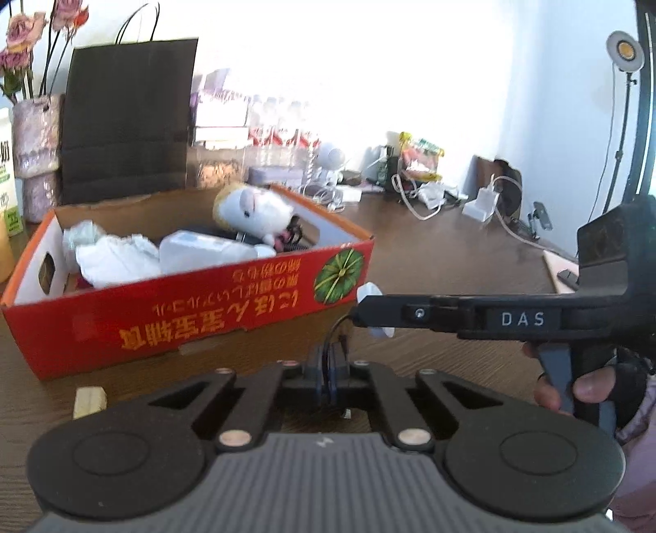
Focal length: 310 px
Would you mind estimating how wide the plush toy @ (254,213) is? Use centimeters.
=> approx. 4.9 centimeters
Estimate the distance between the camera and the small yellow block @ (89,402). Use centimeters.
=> approx. 14.3 centimeters
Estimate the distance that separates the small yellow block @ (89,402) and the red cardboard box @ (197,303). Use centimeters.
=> approx. 11.0 centimeters
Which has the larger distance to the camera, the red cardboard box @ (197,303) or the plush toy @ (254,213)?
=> the plush toy
